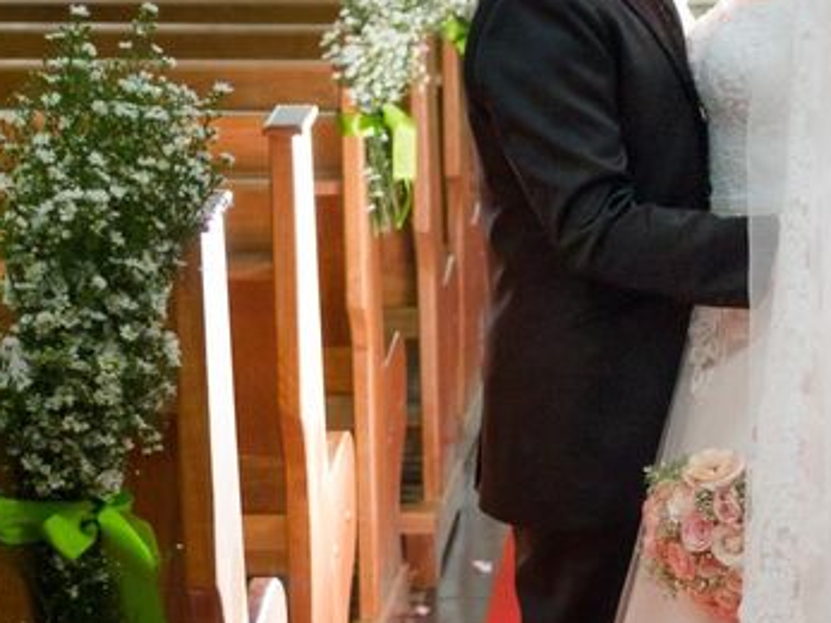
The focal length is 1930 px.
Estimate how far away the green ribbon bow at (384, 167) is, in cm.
449.6
